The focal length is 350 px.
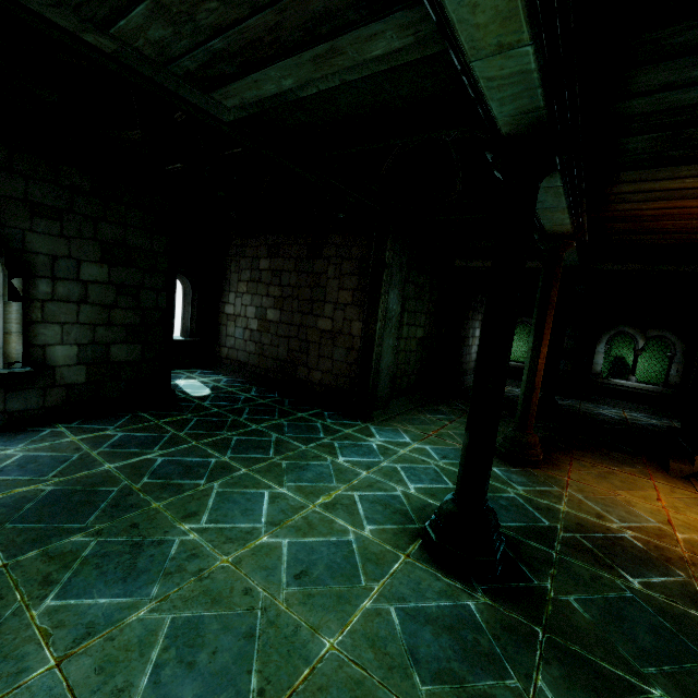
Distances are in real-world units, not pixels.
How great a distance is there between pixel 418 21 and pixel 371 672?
14.4ft

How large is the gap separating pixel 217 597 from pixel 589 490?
5.63 metres

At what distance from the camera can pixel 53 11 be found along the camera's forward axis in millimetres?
2738

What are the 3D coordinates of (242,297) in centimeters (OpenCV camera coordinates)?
(-325, -159, 1068)

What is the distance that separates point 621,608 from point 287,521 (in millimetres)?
3290

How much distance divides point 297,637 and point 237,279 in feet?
32.0

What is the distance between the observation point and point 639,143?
3463mm

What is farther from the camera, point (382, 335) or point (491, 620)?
point (382, 335)

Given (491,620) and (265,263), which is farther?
(265,263)

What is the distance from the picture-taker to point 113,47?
3.08m

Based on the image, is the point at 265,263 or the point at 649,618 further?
the point at 265,263

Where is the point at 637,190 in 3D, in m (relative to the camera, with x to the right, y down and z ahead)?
(3.76, -2.07, 4.55)

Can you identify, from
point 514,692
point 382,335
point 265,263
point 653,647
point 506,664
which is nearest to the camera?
point 514,692

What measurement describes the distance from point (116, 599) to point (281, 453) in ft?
9.93

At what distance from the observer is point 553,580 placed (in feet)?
11.3

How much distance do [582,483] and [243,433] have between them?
5.83m

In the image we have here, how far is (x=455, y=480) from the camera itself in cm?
538

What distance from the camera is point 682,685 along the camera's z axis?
254 cm

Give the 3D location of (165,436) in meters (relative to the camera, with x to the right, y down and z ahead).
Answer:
(-3.02, 1.44, 5.74)

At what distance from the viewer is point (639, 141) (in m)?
3.42

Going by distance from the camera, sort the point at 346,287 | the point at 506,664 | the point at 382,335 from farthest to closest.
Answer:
the point at 346,287
the point at 382,335
the point at 506,664

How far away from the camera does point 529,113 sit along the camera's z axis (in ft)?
8.78

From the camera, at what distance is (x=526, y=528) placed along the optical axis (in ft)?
14.1
